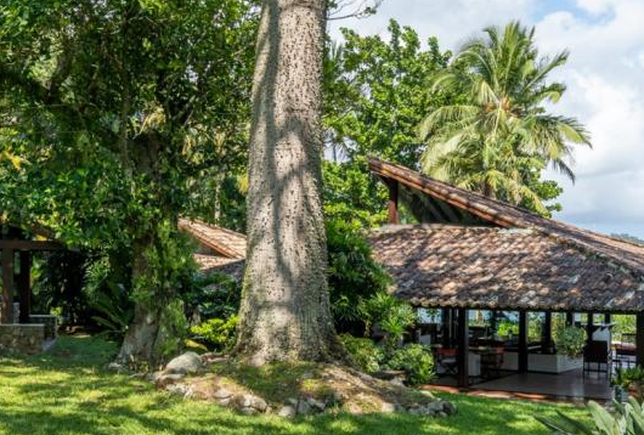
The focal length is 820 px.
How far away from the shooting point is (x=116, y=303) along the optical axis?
16.6 meters

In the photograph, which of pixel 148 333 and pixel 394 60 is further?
pixel 394 60

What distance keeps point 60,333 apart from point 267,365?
1600 cm

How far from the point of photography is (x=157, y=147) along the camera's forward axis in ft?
48.6

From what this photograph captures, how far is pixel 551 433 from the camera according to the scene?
10367mm

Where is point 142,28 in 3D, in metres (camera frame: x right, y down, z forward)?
(-3.04, -3.17, 13.89)

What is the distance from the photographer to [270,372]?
35.5 ft

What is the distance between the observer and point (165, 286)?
558 inches

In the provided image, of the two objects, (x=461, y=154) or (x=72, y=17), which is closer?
(x=72, y=17)

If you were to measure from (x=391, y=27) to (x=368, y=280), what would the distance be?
21.5 meters

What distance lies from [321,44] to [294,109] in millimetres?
988

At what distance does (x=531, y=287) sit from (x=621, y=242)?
274 inches

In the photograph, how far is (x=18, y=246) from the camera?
63.8ft

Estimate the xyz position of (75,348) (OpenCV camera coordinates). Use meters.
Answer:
(-6.15, 3.26, 19.83)

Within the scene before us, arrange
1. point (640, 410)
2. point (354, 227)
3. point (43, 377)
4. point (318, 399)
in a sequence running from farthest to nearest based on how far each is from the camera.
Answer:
point (354, 227), point (43, 377), point (318, 399), point (640, 410)

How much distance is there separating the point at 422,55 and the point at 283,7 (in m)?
26.9

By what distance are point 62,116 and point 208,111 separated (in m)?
2.63

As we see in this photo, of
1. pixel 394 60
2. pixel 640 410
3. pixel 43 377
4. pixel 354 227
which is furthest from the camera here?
pixel 394 60

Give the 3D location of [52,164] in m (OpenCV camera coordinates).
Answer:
(-4.83, -0.95, 14.41)

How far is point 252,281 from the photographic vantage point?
11.5m

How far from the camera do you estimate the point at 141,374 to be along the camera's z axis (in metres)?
13.3

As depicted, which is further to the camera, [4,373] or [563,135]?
[563,135]

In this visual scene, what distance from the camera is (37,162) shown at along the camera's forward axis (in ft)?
48.1
